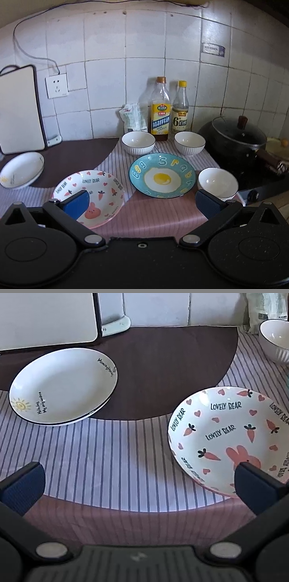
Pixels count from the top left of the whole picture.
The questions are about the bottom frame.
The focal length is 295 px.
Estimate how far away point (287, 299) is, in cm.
59.7
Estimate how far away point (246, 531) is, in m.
0.07
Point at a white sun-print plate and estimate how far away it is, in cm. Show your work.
Location: (62, 386)
Endpoints: (8, 400), (117, 374)
Span in the image = √((117 − 8)² + (400 − 374)²) = 112 px
Real span ≈ 20.0 cm
Depth = focal length × real span / span in the image = 295 × 20.0 / 112 = 52.7 cm
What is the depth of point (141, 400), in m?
0.50
